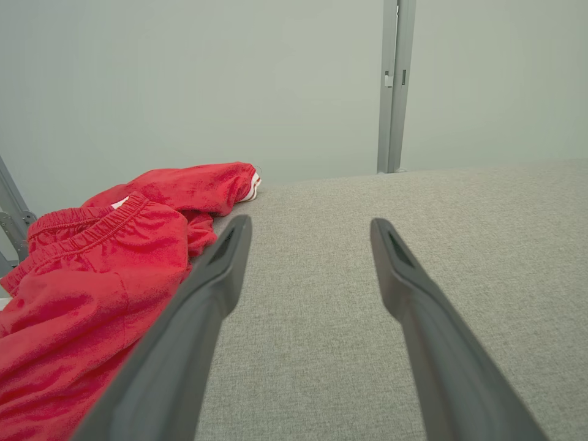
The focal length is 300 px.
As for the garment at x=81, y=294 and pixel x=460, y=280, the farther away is pixel x=460, y=280.
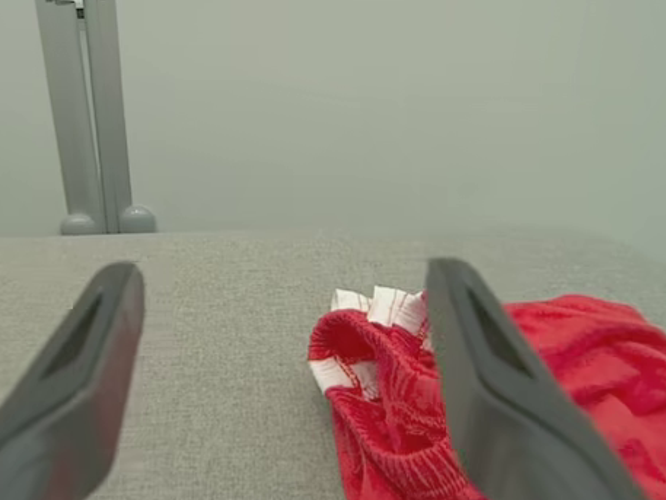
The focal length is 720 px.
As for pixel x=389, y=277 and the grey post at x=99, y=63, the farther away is the grey post at x=99, y=63.
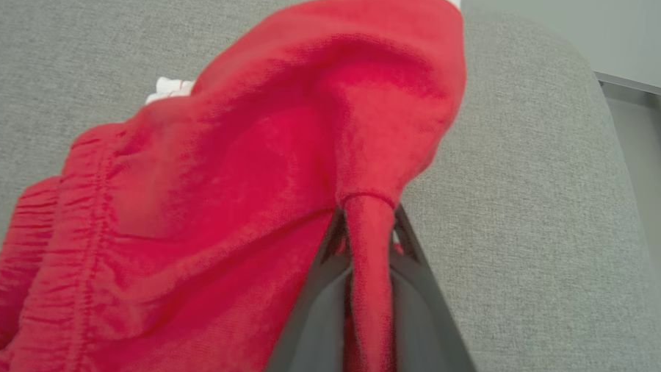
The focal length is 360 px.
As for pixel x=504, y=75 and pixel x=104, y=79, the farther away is pixel x=504, y=75.
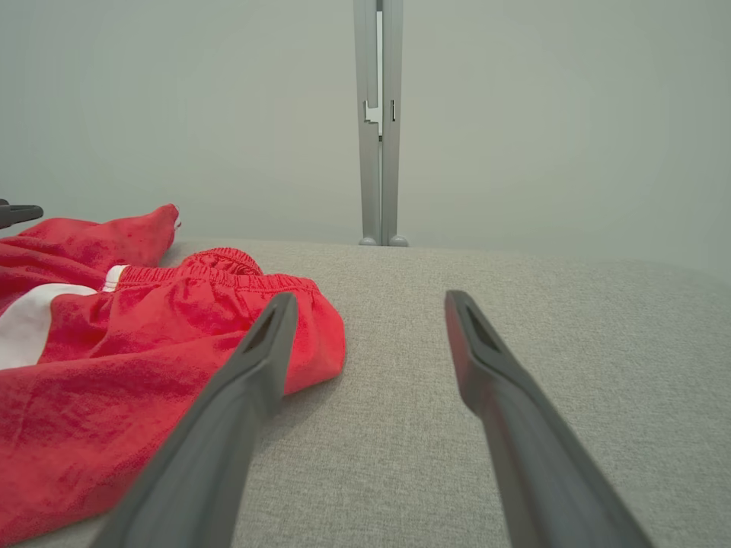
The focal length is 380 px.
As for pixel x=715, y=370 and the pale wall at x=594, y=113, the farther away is the pale wall at x=594, y=113.
